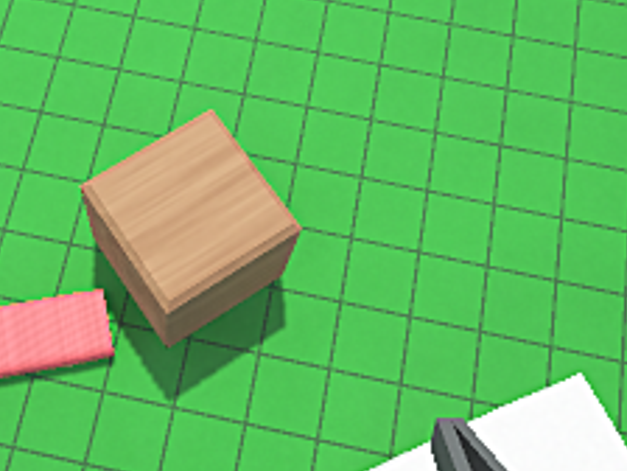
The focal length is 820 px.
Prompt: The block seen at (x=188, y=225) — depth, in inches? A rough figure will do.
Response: 5 in

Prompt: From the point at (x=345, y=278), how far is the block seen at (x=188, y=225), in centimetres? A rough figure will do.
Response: 4 cm

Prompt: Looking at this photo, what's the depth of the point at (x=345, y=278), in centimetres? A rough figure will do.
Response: 17 cm

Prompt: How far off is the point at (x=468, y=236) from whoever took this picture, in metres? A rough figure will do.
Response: 0.17 m

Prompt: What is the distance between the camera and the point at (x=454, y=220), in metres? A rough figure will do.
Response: 0.18 m

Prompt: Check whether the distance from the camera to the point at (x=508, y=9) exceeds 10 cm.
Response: yes

